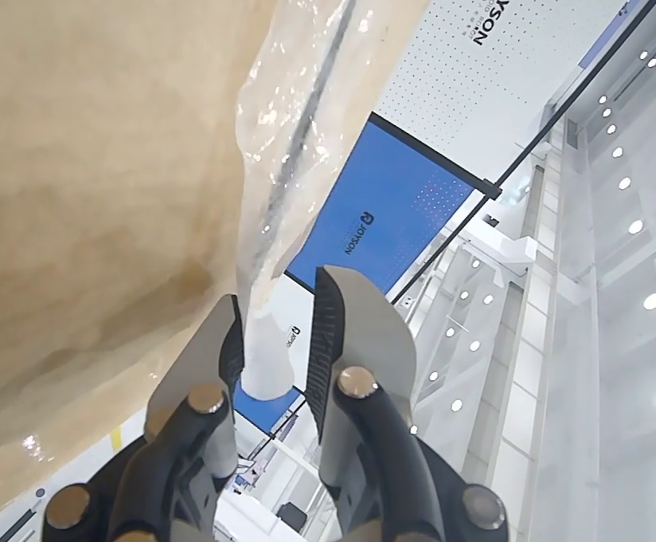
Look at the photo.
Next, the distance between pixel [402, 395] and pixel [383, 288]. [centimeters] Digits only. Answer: 300.5
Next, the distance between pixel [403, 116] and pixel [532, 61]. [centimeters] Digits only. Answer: 68.4
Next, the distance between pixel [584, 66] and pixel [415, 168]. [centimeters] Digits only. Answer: 95.4
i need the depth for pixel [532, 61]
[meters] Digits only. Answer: 1.888
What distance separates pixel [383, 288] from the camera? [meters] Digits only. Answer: 3.063
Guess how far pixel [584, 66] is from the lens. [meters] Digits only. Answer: 1.825
